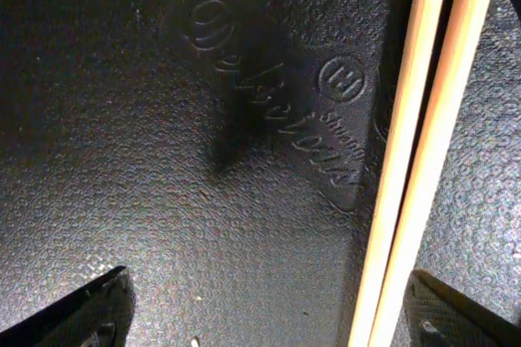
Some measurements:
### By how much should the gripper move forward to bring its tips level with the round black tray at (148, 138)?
3.4 centimeters.

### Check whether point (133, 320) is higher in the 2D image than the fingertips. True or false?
False.

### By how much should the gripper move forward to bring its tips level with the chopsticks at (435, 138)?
2.1 centimeters.

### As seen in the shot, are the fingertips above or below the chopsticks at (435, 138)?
Below.

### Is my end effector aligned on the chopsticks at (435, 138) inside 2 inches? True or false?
False.

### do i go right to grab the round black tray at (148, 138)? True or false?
False.

